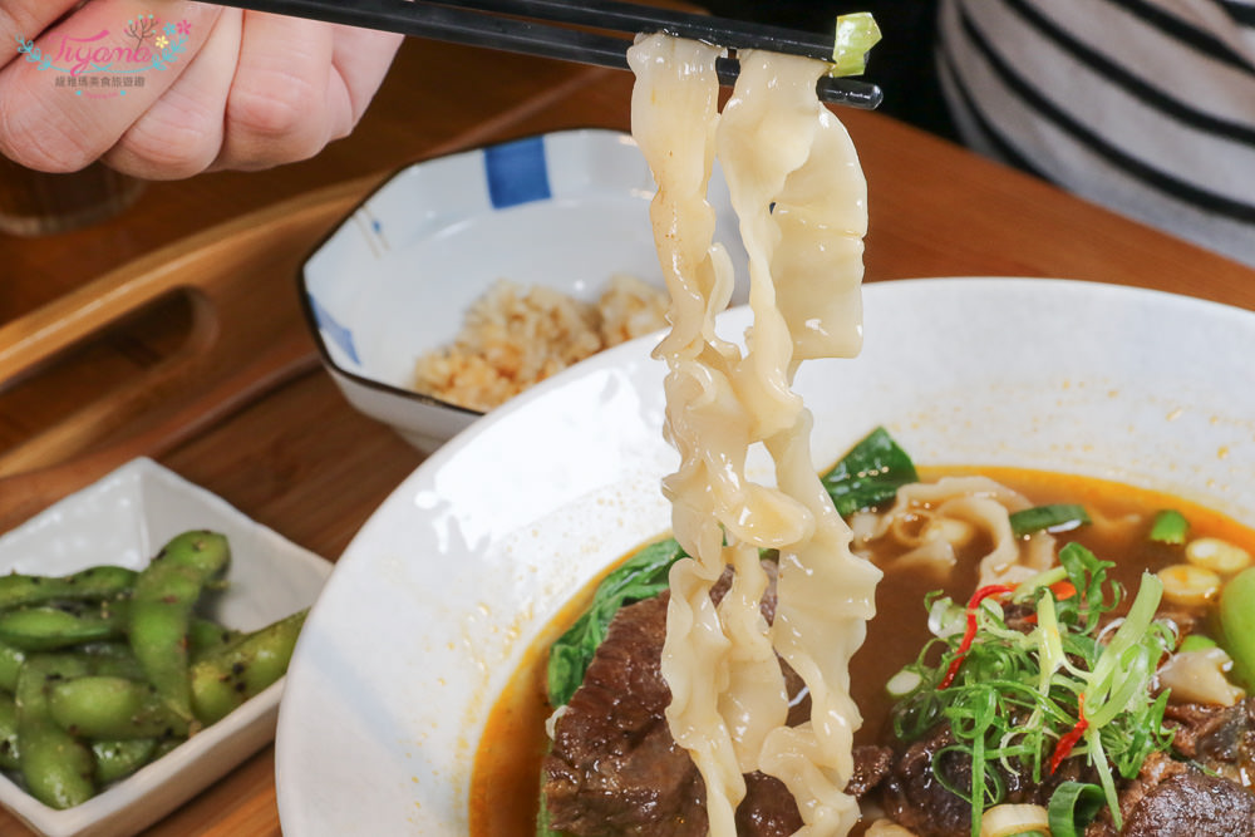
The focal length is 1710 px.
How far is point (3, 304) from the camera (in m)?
0.645
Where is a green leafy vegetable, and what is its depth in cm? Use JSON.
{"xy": [603, 611], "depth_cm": 49.7}
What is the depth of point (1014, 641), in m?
0.450
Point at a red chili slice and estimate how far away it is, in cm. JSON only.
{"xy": [971, 628], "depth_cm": 45.7}
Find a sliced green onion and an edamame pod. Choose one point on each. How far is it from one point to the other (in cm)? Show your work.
Sliced green onion: pixel (1048, 518), depth: about 52.1 cm
Edamame pod: pixel (172, 611), depth: about 48.5 cm
Difference across the image: about 25.8 cm
Depth difference = 52.1 - 48.5 = 3.6 cm
Distance = sqrt(difference across the image^2 + depth difference^2) = sqrt(25.8^2 + 3.6^2) = 26.0 cm
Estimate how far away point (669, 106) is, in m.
0.376
